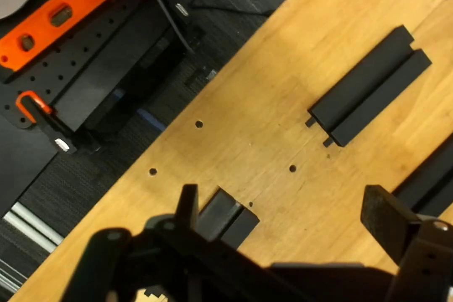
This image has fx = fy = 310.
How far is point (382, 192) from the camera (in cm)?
14.3
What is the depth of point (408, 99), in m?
0.40
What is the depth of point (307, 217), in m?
0.40
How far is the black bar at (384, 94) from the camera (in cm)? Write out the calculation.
True size ≈ 15.2 cm
Edges: (335, 142), (425, 55)
Size in the image = sqrt((425 - 335)^2 + (142 - 55)^2) = 125 px
Distance = focal length * true size / size in the image = 310 * 15.2 / 125 = 37.7 cm
